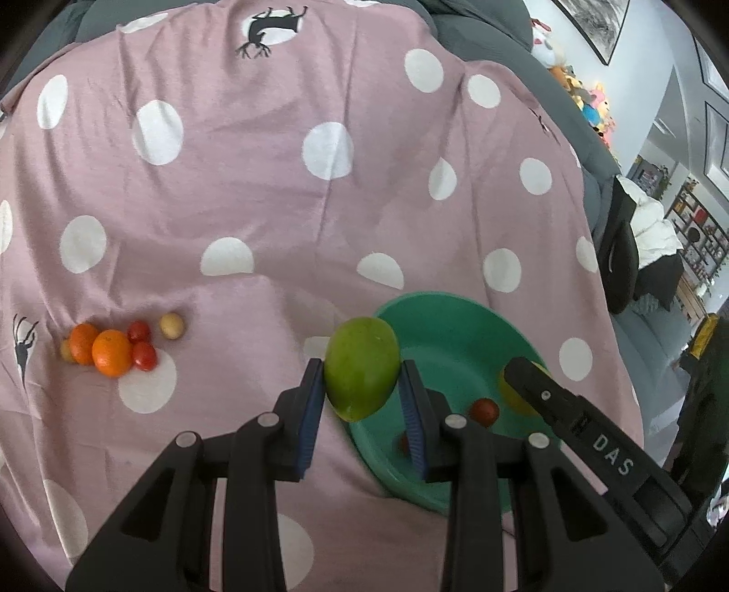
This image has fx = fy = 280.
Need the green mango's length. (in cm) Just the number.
4.4

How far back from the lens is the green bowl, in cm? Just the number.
28.0

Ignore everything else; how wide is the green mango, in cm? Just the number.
3.1

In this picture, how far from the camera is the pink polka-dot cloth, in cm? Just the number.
28.7

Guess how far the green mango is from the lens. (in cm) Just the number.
10.5

